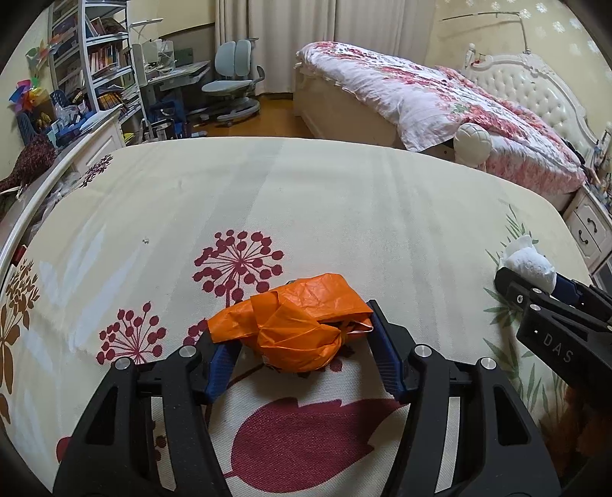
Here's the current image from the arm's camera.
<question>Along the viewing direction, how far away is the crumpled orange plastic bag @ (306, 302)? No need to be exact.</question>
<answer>9 centimeters</answer>
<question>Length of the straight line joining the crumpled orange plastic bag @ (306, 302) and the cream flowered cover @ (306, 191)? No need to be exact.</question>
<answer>12 centimeters</answer>
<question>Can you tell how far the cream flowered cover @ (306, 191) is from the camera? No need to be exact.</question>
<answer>19 centimeters</answer>
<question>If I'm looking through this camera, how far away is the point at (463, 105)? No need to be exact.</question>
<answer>47 centimeters</answer>
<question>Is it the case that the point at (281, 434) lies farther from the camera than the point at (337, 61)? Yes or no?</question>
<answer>No</answer>
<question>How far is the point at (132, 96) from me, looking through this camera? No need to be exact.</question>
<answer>100 centimeters</answer>
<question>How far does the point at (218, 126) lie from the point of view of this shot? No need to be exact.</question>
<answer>183 centimeters</answer>
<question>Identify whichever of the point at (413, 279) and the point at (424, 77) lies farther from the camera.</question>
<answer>The point at (424, 77)</answer>
